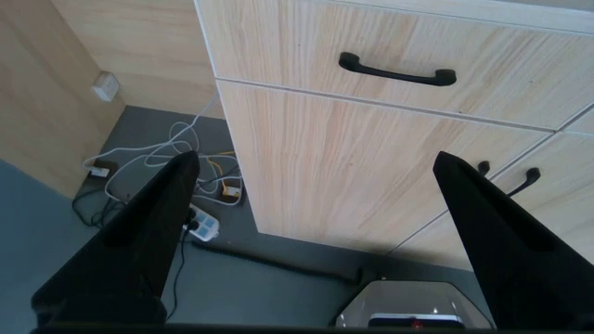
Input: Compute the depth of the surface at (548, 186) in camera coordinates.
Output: 50.4 cm.
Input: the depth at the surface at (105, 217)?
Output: 106.4 cm.
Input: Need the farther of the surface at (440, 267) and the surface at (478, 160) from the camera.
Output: The surface at (440, 267).
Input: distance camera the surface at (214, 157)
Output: 116.6 cm.
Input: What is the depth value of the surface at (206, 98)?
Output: 115.0 cm.
